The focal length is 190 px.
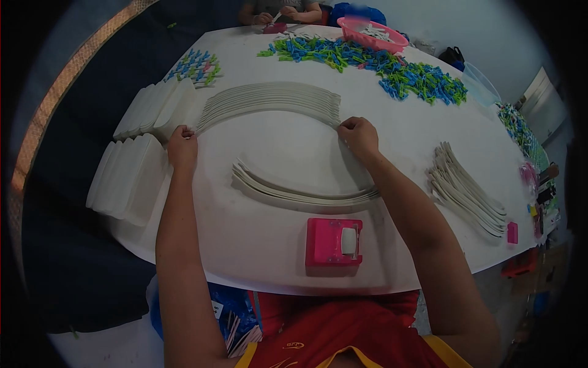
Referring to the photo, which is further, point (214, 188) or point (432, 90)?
point (432, 90)

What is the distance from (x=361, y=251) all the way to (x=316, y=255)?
106mm

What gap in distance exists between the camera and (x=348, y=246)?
0.345 meters

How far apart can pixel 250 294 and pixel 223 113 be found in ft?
1.753

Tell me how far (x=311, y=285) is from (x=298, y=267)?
0.156 ft

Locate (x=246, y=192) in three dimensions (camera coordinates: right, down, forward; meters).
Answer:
(-0.104, 0.014, 0.413)

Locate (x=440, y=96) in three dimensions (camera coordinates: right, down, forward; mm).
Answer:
(637, -386, 553)

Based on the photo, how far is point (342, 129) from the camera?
45.4cm

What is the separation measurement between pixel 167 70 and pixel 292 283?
991 mm

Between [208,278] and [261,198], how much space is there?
0.225 meters

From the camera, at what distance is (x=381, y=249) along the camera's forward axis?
1.202ft

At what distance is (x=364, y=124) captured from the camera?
0.395m

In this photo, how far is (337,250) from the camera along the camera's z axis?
33.8 centimetres

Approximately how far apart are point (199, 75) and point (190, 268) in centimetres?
65.9

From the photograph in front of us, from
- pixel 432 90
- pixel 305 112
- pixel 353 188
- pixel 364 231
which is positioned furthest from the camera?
pixel 432 90

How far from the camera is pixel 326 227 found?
357 mm

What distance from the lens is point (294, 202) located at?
403 mm

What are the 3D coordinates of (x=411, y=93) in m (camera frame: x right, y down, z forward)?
(0.457, -0.357, 0.557)

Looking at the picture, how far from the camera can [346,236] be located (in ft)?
1.149

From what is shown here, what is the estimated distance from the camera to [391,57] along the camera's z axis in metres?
0.550

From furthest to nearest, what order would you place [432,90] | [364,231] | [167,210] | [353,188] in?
[432,90] > [353,188] > [364,231] > [167,210]

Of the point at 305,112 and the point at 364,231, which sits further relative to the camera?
the point at 305,112

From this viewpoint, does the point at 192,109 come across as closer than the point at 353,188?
No
